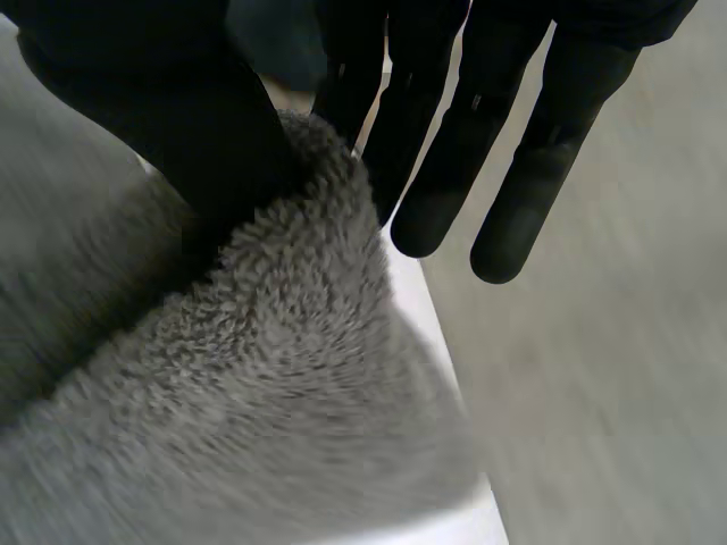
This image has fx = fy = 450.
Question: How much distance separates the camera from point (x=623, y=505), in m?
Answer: 0.533 m.

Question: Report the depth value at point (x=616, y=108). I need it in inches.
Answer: 26.6 in.

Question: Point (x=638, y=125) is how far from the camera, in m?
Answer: 0.650 m.

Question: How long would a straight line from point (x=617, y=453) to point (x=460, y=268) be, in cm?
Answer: 32.9 cm.

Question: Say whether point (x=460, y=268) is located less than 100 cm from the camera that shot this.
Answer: Yes.

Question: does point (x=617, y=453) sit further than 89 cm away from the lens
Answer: No.

